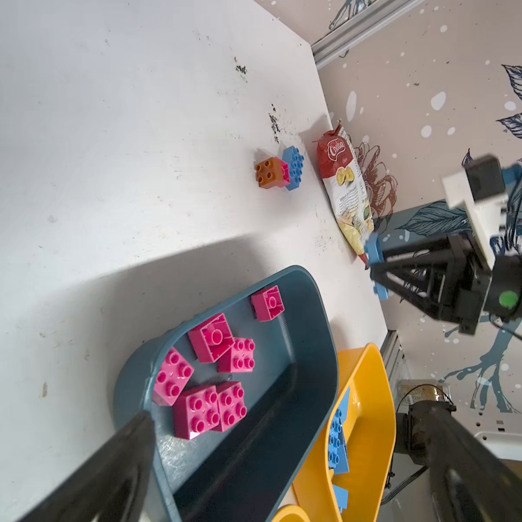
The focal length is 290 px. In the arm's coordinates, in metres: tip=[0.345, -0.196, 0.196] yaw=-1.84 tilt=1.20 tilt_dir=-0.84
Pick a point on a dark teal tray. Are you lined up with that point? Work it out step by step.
Dark teal tray: at (223, 477)
Where the gripper would land if it went straight down: (59, 414)
Offset right in the picture ≈ 0.143 m
Offset up in the picture ≈ -0.053 m
Picture right, in the arm's axes = (cos(yaw), sin(yaw)) = (cos(-1.84), sin(-1.84)) = (-0.266, -0.964)
Picture up, in the arm's axes = (-sin(yaw), cos(yaw)) = (0.964, -0.266)
Move = offset right * picture right + offset up * picture up = 0.143 * (-0.266, -0.964) + (-0.053) * (0.964, -0.266) = (-0.089, -0.124) m
Goal = tip + move = (0.345, -0.196) + (-0.089, -0.124) = (0.256, -0.320) m
Distance to move = sqrt((-0.089)^2 + (-0.124)^2) = 0.153 m
Lined up (within 0.02 m)? 0.153 >= 0.02, so no
